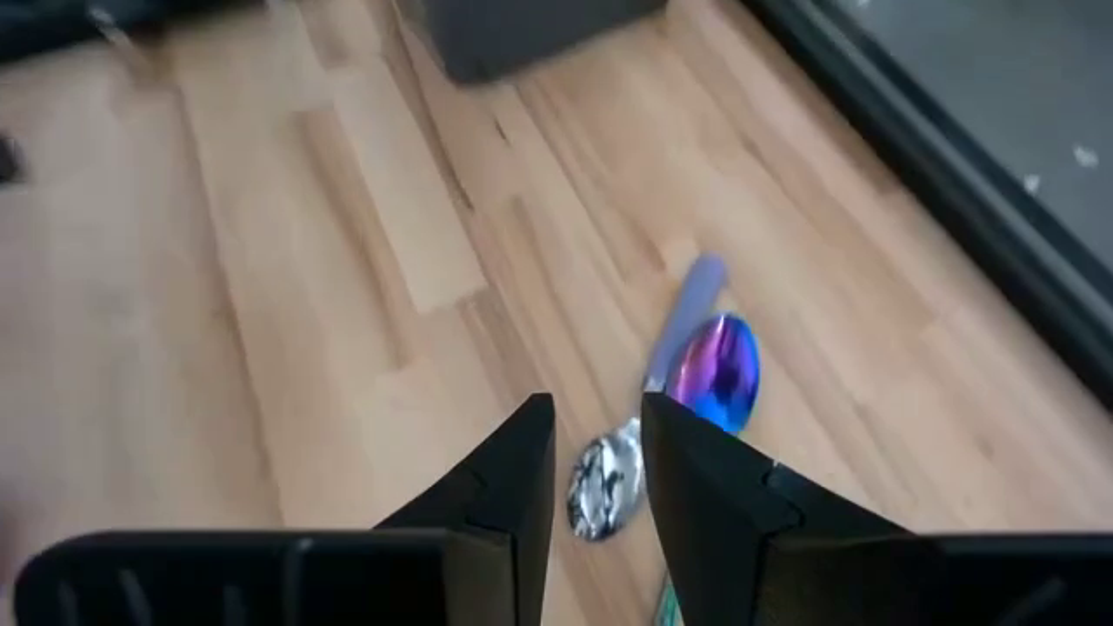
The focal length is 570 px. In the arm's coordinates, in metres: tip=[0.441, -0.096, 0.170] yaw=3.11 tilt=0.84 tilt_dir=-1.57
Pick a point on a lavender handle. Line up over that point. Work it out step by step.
Lavender handle: at (705, 279)
Where the gripper would land: (590, 528)
Gap right in the image ≈ 0.066 m
Gap up in the image ≈ 0.129 m
Image right, in the arm's axes = (cos(yaw), sin(yaw)) = (cos(3.11), sin(3.11)) = (-1.000, 0.032)
Image up, in the arm's axes = (-sin(yaw), cos(yaw)) = (-0.032, -1.000)
Move = gap right * image right + gap up * image up = 0.066 * (-1.000, 0.032) + 0.129 * (-0.032, -1.000) = (-0.070, -0.127) m
New position = tip + move = (0.441, -0.096) + (-0.070, -0.127) = (0.371, -0.223) m
Distance to move = sqrt((-0.070)^2 + (-0.127)^2) = 0.145 m
Lined up already (within 0.02 m)? 0.145 >= 0.02, so no
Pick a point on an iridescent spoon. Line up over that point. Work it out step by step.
Iridescent spoon: at (609, 472)
Where the gripper would land: (590, 528)
Gap right in the image ≈ 0.010 m
Gap up in the image ≈ 0.025 m
Image right, in the arm's axes = (cos(yaw), sin(yaw)) = (cos(3.11), sin(3.11)) = (-1.000, 0.032)
Image up, in the arm's axes = (-sin(yaw), cos(yaw)) = (-0.032, -1.000)
Move = gap right * image right + gap up * image up = 0.010 * (-1.000, 0.032) + 0.025 * (-0.032, -1.000) = (-0.011, -0.025) m
New position = tip + move = (0.441, -0.096) + (-0.011, -0.025) = (0.430, -0.121) m
Distance to move = sqrt((-0.011)^2 + (-0.025)^2) = 0.027 m
Lined up already (within 0.02 m)? 0.027 >= 0.02, so no
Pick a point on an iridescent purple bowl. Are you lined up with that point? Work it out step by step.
Iridescent purple bowl: at (717, 367)
Where the gripper would land: (590, 528)
Gap right in the image ≈ 0.061 m
Gap up in the image ≈ 0.068 m
Image right, in the arm's axes = (cos(yaw), sin(yaw)) = (cos(3.11), sin(3.11)) = (-1.000, 0.032)
Image up, in the arm's axes = (-sin(yaw), cos(yaw)) = (-0.032, -1.000)
Move = gap right * image right + gap up * image up = 0.061 * (-1.000, 0.032) + 0.068 * (-0.032, -1.000) = (-0.063, -0.066) m
New position = tip + move = (0.441, -0.096) + (-0.063, -0.066) = (0.378, -0.162) m
Distance to move = sqrt((-0.063)^2 + (-0.066)^2) = 0.091 m
Lined up (within 0.02 m)? 0.091 >= 0.02, so no
